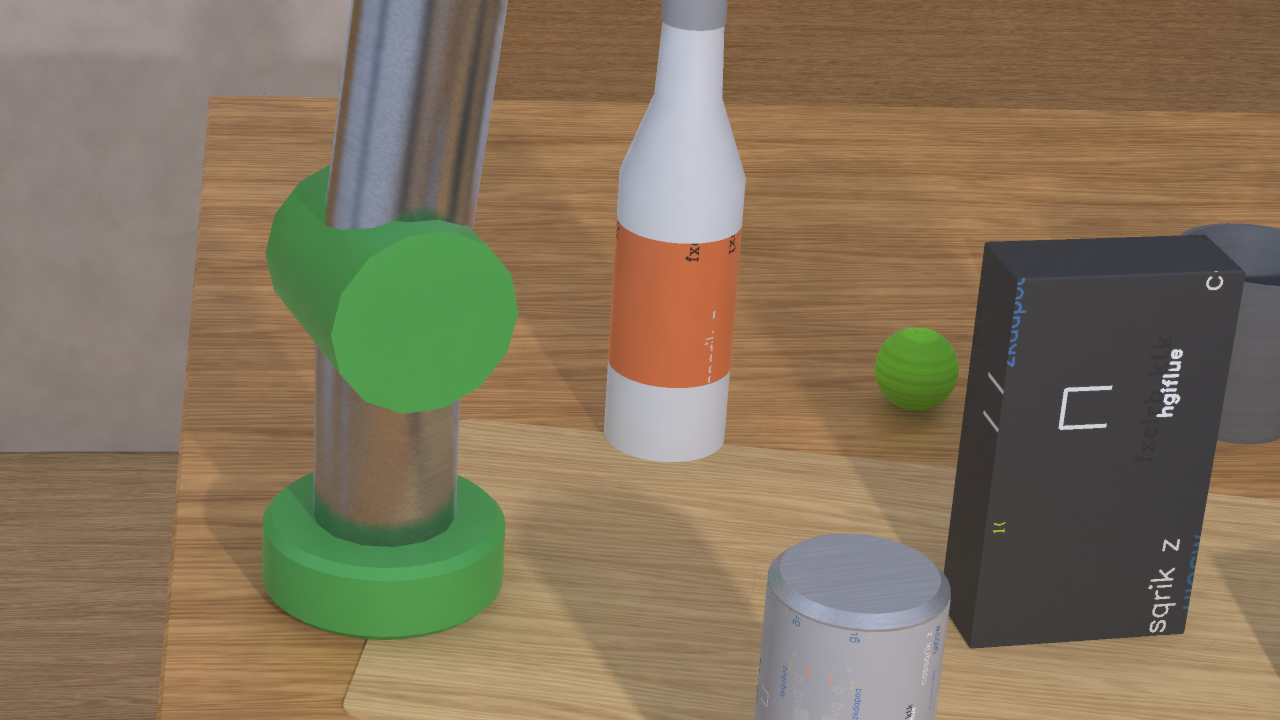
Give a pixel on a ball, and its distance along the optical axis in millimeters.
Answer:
(916, 369), 1323 millimeters

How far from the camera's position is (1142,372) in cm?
109.3

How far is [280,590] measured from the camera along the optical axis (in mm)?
1121

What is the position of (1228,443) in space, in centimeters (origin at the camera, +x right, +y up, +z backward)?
(29.9, -4.2, -133.7)

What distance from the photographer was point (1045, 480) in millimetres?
1106

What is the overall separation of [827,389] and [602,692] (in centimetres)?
32.6

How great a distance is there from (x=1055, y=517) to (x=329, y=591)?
0.308m

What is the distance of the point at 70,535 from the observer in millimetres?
2547

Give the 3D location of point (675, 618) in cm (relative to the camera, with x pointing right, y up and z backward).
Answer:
(1.5, -11.2, -114.4)

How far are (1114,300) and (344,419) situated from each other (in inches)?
12.64

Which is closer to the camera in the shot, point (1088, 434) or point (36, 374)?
point (1088, 434)

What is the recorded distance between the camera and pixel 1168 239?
3.642 feet

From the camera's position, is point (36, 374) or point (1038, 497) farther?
point (36, 374)

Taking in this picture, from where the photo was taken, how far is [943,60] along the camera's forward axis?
4040mm

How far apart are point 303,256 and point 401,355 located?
0.060m

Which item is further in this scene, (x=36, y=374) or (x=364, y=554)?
(x=36, y=374)

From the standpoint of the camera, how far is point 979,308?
1.105 meters

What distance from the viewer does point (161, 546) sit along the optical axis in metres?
2.538
